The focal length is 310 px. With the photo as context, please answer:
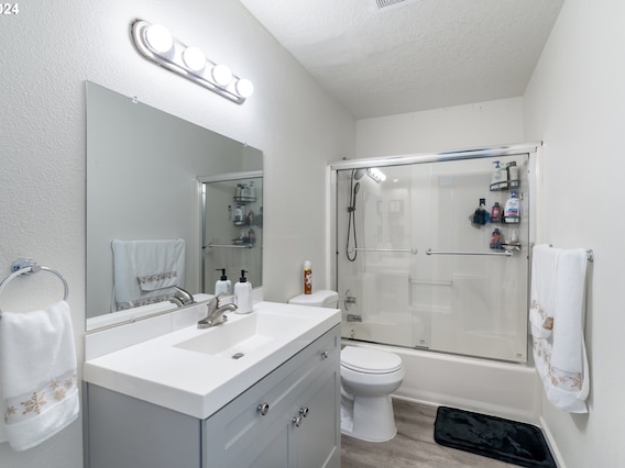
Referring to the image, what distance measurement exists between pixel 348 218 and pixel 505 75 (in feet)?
5.46

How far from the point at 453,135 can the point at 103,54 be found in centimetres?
281

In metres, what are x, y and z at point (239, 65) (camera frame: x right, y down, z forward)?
(-0.39, -0.90, 1.65)

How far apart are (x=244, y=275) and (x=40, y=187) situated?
0.96m

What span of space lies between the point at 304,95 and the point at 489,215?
176 centimetres

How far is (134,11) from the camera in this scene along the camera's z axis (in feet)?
3.71

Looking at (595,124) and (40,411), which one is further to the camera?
(595,124)

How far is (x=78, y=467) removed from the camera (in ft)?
3.15

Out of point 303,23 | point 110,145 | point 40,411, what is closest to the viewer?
point 40,411

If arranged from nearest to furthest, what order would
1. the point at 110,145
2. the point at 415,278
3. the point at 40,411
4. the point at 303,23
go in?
the point at 40,411 → the point at 110,145 → the point at 303,23 → the point at 415,278

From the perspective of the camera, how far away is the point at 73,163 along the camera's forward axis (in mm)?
960

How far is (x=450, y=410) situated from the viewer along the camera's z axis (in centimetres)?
220

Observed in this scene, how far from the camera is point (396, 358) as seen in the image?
203 centimetres

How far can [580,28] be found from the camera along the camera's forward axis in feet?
4.51

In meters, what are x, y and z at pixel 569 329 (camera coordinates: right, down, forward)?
(1.08, 0.40, 1.26)

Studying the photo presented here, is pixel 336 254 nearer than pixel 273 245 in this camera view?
No

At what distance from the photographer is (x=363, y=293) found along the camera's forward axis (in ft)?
9.26

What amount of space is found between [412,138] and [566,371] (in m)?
2.38

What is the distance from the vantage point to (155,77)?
47.8 inches

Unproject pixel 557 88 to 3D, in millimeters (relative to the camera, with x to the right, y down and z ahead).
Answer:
(1385, -823, 1694)

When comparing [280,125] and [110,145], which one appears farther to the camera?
[280,125]

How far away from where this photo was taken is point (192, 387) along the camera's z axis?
2.62 ft

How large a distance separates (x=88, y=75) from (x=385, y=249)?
234cm
